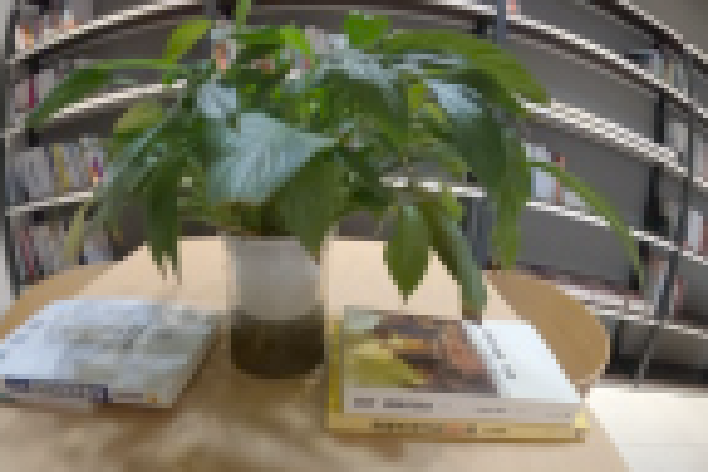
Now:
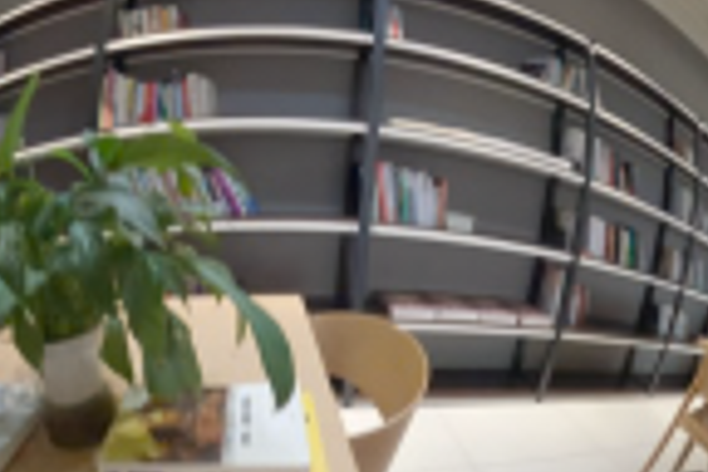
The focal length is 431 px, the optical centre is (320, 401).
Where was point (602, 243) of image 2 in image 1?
[699, 237]
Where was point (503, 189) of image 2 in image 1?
[613, 172]
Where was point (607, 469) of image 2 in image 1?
[696, 463]
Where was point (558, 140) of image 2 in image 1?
[660, 130]
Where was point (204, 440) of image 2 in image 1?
[467, 370]
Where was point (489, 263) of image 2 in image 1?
[598, 243]
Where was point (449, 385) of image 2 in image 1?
hidden
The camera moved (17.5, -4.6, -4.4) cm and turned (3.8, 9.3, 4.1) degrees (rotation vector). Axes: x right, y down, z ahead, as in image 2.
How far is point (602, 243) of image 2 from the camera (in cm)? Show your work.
In image 1: (699, 237)
Lens distortion: too large to triangulate
Depth by eye ≈ 182.6 cm
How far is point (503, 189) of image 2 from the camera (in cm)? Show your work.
In image 1: (613, 172)
Lens distortion: too large to triangulate
Depth by eye ≈ 181.6 cm
